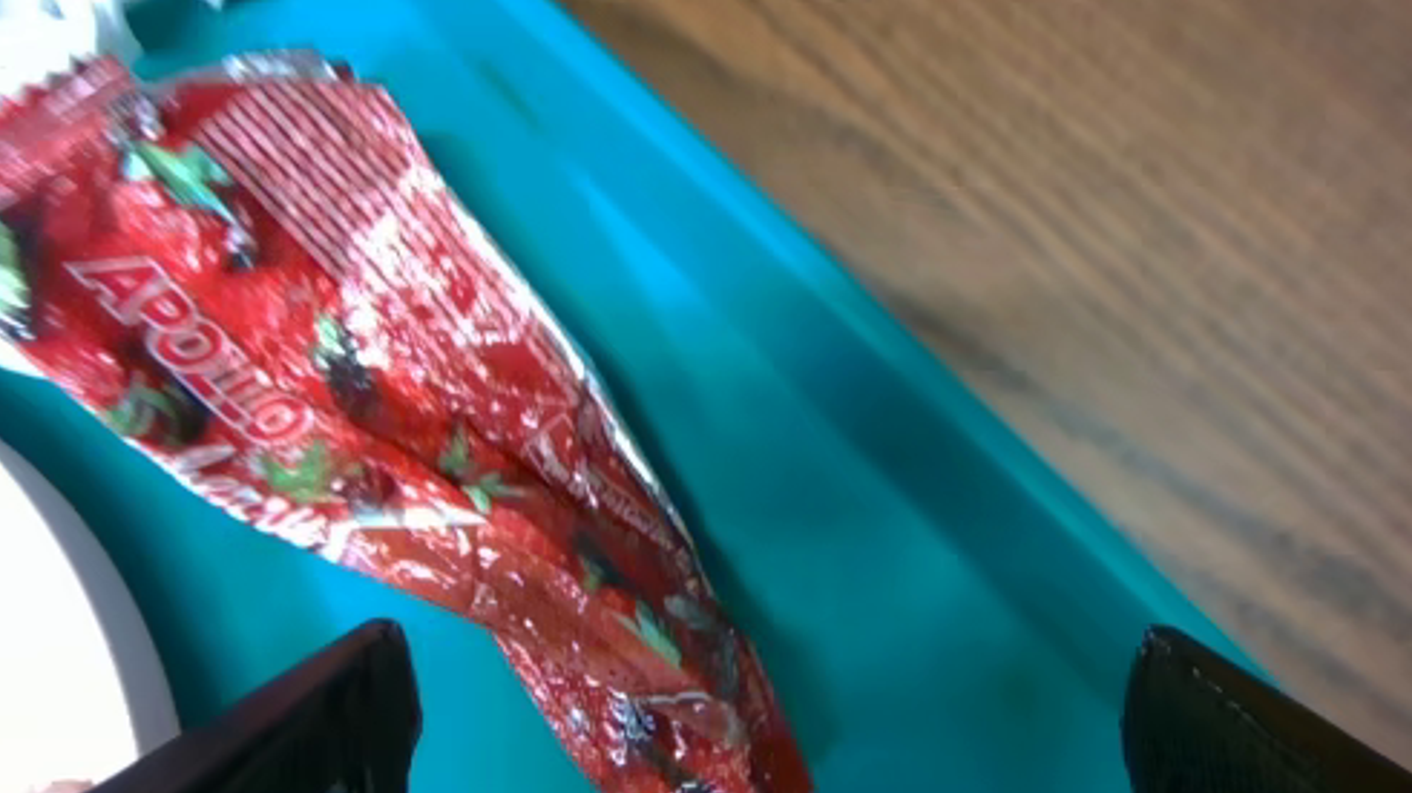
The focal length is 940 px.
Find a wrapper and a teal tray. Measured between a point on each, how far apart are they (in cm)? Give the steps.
Wrapper: pixel (208, 237), depth ≈ 12.3 cm
Teal tray: pixel (941, 596), depth ≈ 13.8 cm
Gap in the image plane ≈ 11.3 cm
Depth gap = 13.8 - 12.3 = 1.5 cm
Total distance = sqrt(gap in the image plane^2 + depth gap^2) = sqrt(11.3^2 + 1.5^2) = 11.4 cm
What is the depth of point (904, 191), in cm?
15.4
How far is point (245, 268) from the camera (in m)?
0.126
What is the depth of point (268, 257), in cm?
12.7
